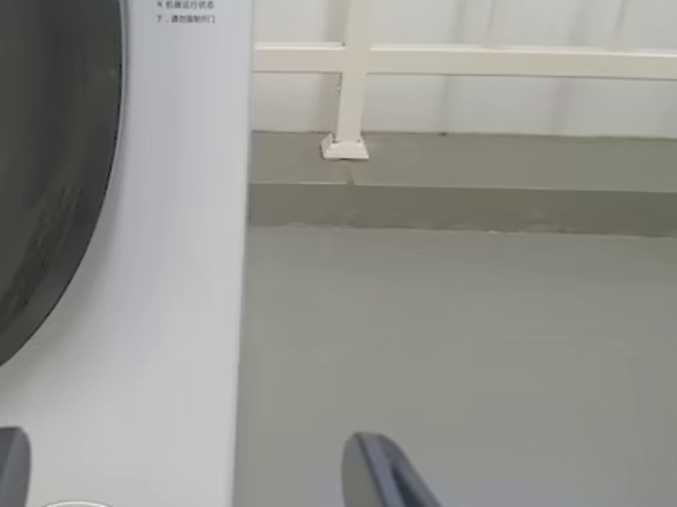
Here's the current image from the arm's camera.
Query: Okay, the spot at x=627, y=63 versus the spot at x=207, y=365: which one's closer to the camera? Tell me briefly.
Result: That would be the spot at x=207, y=365.
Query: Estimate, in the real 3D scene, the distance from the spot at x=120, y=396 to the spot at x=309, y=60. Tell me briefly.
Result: It comes to 2.7 feet.
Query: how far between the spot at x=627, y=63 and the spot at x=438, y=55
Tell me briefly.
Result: About 0.9 feet.
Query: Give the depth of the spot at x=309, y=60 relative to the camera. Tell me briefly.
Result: The camera is 3.9 feet from the spot at x=309, y=60.
